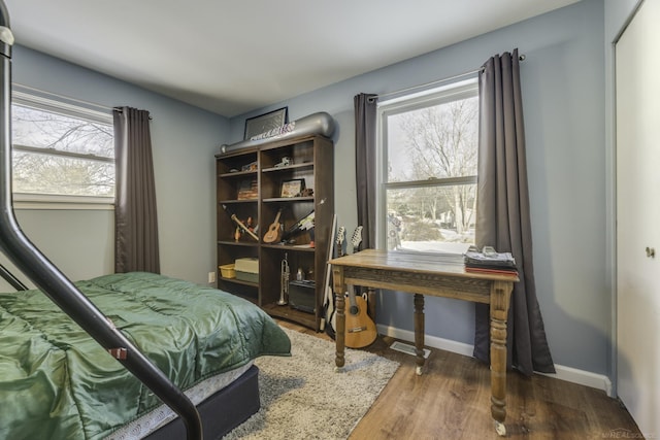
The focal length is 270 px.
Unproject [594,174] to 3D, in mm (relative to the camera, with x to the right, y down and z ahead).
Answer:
(1617, -277, 1677)

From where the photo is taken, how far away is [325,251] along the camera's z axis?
2660 millimetres

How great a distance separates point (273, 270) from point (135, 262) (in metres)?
1.31

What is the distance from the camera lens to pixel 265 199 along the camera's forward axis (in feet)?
9.68

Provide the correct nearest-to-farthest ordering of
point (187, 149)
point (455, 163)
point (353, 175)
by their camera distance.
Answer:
point (455, 163)
point (353, 175)
point (187, 149)

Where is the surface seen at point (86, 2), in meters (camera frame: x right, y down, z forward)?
(-1.49, -1.33, 1.67)

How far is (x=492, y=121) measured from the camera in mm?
1887

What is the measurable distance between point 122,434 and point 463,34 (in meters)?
2.90

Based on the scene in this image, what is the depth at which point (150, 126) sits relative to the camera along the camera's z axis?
2822 mm

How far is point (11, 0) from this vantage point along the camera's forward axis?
5.34 ft

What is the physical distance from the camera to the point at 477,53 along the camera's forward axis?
203 cm

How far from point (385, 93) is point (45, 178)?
9.69 ft

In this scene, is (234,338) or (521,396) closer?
(234,338)

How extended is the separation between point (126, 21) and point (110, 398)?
2222mm

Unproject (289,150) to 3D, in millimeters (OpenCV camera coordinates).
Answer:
(-449, -762, 3025)

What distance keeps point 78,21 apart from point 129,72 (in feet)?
2.20

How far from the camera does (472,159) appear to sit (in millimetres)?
2104

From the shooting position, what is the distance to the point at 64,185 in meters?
2.37

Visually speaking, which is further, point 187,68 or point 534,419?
point 187,68

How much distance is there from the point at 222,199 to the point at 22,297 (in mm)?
1967

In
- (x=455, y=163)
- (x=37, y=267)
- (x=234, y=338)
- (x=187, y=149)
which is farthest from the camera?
(x=187, y=149)

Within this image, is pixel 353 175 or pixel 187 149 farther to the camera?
pixel 187 149

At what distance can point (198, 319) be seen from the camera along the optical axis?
1.30 m
